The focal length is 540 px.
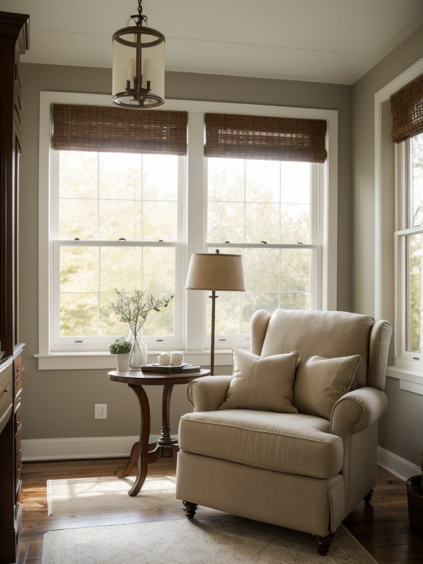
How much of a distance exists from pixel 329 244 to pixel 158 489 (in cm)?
215

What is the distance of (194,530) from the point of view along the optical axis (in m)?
2.62

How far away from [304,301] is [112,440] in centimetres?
176

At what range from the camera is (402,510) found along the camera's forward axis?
2900 mm

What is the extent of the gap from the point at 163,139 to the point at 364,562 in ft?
9.65

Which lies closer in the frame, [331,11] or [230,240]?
[331,11]

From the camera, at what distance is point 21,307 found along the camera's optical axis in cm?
375

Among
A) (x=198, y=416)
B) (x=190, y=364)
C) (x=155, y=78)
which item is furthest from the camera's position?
(x=190, y=364)

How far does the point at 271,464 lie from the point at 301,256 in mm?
2053

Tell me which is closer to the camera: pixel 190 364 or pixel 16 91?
pixel 16 91

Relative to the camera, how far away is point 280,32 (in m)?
3.41

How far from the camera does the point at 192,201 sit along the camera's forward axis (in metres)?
3.96

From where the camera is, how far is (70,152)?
3.89 metres

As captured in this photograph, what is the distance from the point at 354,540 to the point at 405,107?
100 inches

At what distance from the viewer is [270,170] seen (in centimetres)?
414

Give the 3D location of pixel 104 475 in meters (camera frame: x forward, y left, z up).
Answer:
(3.45, 0.68, -1.23)

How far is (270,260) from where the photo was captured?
4.13 m

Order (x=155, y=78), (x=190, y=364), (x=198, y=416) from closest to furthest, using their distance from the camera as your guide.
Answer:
1. (x=155, y=78)
2. (x=198, y=416)
3. (x=190, y=364)

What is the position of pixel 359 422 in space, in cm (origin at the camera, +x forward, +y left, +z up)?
(251, -69, -65)

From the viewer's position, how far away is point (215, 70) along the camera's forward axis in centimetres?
395

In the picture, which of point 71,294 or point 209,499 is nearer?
point 209,499

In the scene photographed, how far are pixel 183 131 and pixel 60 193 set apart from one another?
39.3 inches

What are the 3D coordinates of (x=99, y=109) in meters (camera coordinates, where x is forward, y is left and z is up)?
(3.85, 0.79, 1.23)
